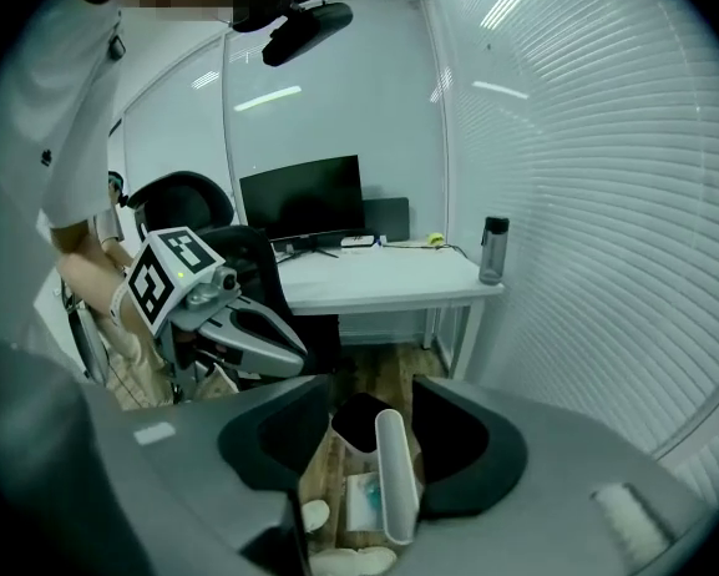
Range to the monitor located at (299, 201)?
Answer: 0.841 m.
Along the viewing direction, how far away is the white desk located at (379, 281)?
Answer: 0.624 m.
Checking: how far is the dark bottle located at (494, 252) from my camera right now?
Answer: 0.482 m.
